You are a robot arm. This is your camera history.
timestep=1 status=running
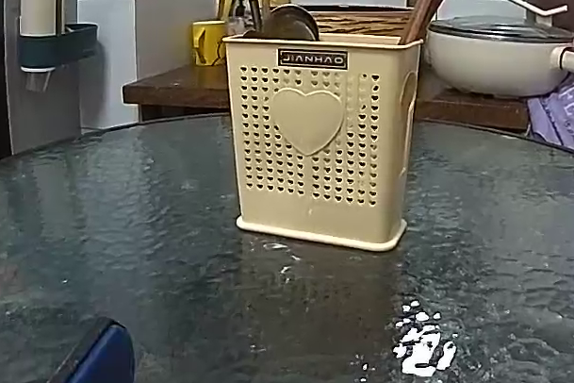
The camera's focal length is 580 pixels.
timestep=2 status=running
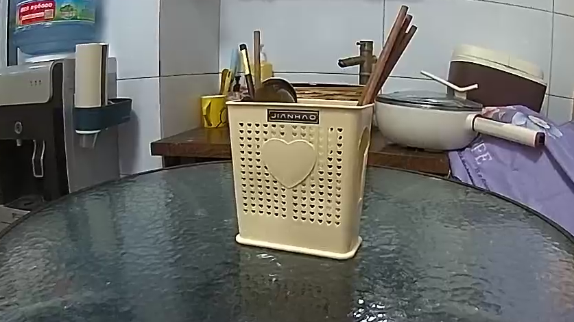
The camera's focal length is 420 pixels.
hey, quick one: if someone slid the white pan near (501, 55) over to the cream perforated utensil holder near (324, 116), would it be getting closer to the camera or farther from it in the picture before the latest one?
closer
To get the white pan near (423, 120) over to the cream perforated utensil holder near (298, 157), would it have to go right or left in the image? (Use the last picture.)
left
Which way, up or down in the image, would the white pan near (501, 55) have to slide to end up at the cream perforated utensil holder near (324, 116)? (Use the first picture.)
down
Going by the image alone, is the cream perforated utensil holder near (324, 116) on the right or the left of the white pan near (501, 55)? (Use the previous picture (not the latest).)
left
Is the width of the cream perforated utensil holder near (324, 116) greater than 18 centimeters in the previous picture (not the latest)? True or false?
false
